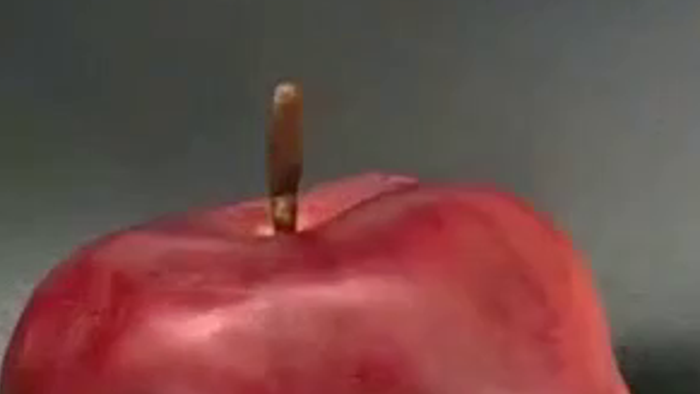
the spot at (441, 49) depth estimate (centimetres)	13
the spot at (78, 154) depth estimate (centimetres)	13
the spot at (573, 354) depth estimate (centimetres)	7
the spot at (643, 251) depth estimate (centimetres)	13
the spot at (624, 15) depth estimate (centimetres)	13
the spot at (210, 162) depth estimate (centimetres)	13
